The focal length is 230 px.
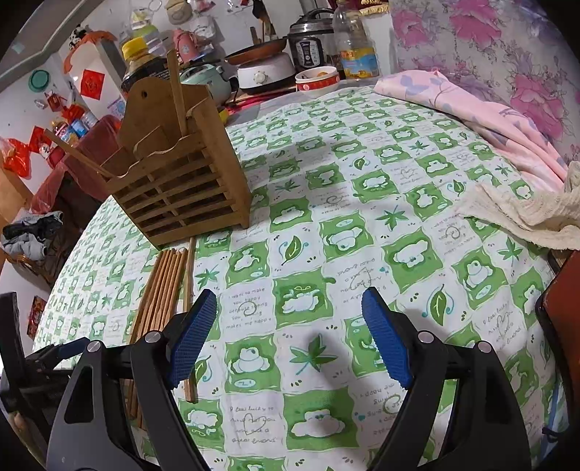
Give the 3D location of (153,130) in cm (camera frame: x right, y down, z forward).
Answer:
(-15.0, -11.4, 19.4)

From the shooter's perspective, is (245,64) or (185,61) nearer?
(245,64)

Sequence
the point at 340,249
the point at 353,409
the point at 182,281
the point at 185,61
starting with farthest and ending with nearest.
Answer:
the point at 185,61
the point at 182,281
the point at 340,249
the point at 353,409

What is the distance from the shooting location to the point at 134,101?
177mm

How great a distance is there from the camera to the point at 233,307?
0.179 m

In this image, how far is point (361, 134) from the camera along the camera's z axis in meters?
0.304

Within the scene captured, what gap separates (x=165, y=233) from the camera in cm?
24.6

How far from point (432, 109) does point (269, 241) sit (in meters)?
0.378

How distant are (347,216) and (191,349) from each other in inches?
6.81

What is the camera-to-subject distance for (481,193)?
0.161m

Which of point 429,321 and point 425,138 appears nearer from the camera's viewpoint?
point 429,321

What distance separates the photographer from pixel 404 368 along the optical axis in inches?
2.39

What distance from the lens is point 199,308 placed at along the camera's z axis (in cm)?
9.2

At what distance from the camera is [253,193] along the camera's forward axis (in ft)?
0.920

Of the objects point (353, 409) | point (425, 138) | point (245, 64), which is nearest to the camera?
point (353, 409)

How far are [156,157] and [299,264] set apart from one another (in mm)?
166

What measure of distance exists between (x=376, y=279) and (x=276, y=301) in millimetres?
78

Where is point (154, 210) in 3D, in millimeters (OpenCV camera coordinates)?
(-153, -28, 221)

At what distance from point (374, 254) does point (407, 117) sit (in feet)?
0.945

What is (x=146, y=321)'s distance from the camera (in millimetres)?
187

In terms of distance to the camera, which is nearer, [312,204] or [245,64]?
[312,204]

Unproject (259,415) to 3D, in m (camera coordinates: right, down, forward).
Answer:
(-0.020, 0.121, 0.114)

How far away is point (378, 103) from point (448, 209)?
12.39 inches
